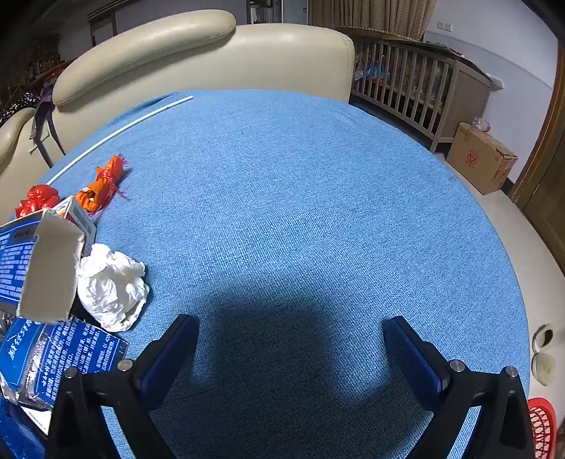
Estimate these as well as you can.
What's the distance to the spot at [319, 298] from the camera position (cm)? 10.9 centimeters.
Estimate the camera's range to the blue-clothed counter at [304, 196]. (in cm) 16.2 centimeters.
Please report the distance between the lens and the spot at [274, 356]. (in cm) 9.0 centimeters.
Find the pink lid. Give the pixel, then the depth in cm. I'd need a view that shows the pink lid, and this one doesn't.
